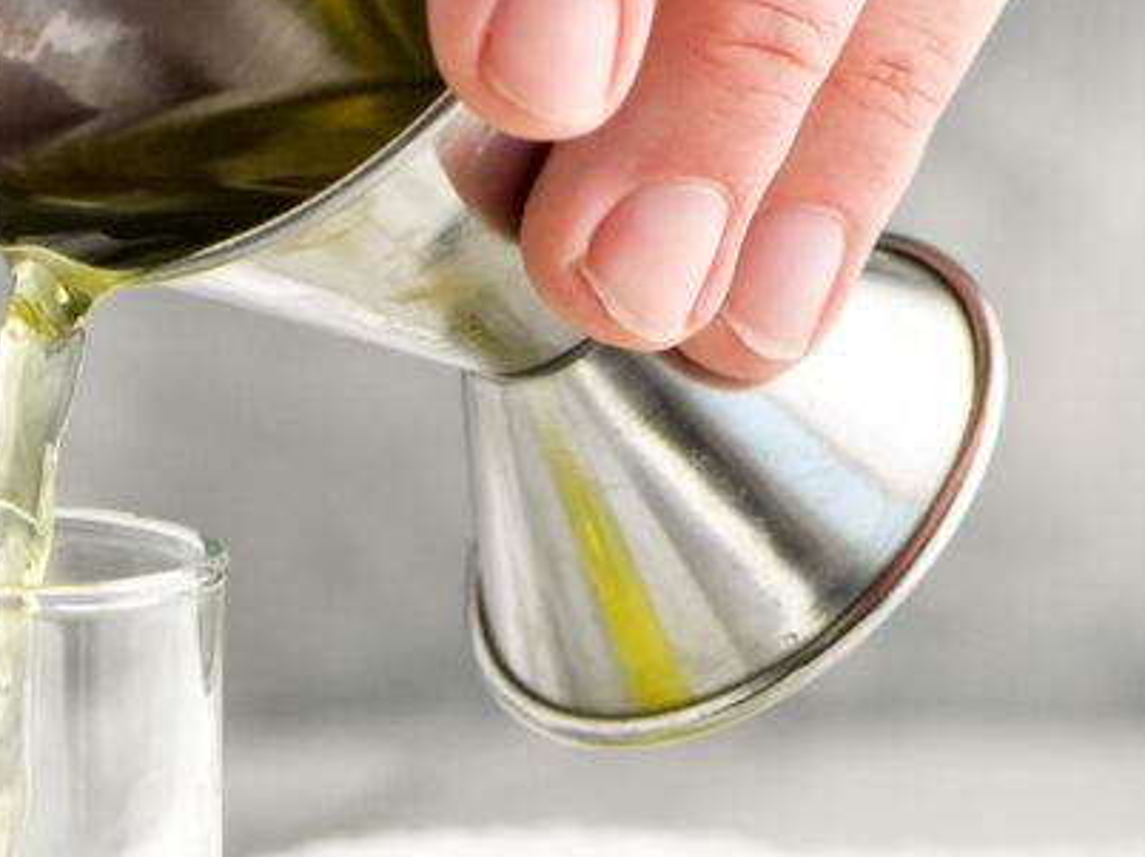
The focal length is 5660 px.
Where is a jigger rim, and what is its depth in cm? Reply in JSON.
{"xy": [847, 619], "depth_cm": 46.0}
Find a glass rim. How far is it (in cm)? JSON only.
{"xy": [55, 593], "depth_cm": 43.1}
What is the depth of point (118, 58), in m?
0.430
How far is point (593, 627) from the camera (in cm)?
47.3
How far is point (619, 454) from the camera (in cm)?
46.5
